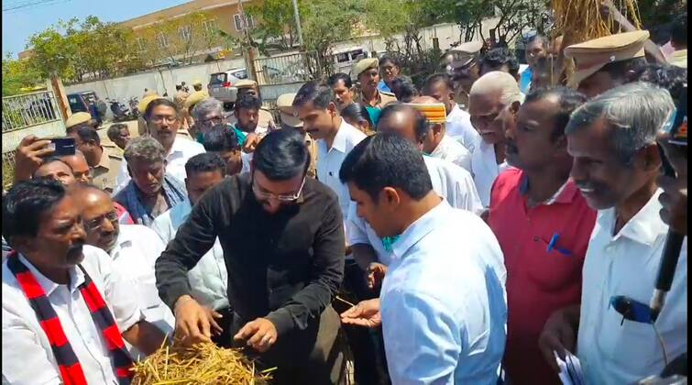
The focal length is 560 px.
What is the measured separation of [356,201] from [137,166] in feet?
8.16

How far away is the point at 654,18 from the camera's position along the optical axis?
1241 centimetres

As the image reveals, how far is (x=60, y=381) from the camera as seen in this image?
6.93 ft

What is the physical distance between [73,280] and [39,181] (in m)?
0.47

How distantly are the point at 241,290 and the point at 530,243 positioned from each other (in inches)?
57.1

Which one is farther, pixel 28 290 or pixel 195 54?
pixel 195 54

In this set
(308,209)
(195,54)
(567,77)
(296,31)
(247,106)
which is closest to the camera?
(308,209)

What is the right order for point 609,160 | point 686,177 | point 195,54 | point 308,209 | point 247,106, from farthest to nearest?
point 195,54
point 247,106
point 308,209
point 609,160
point 686,177

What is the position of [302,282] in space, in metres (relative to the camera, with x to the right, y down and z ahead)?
(-0.22, 0.46, 2.87)

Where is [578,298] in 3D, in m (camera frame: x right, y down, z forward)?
(1.01, 0.46, 2.40)

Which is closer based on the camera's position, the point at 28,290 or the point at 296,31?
the point at 28,290

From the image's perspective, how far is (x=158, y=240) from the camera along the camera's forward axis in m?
3.32

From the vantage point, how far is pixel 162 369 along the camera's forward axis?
7.07ft

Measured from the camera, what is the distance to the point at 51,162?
3752 millimetres

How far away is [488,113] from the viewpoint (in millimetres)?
3301

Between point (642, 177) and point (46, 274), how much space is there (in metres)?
2.28

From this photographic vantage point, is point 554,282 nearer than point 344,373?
Yes

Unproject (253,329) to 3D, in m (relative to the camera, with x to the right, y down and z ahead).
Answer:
(-0.39, 0.57, 2.32)

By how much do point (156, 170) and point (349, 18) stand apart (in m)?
24.4

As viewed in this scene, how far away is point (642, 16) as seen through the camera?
40.8ft

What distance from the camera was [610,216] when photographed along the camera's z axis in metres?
2.03

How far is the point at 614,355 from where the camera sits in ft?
6.15

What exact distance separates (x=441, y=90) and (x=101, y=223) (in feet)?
12.3
